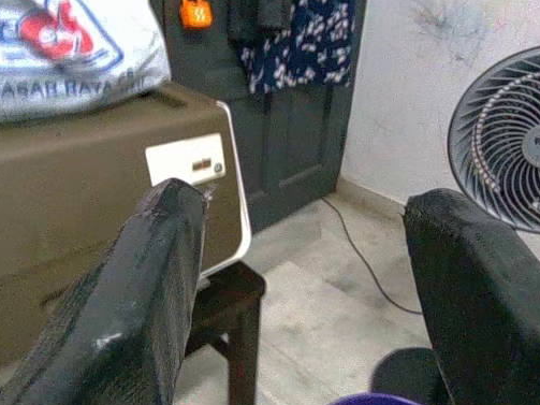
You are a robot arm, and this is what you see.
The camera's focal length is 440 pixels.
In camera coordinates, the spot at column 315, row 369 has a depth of 105.9 cm.
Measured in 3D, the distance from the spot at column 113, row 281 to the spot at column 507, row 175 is 71.0 cm.
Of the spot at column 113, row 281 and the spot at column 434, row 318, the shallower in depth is the spot at column 113, row 281.
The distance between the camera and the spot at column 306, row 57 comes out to 128.3 cm.
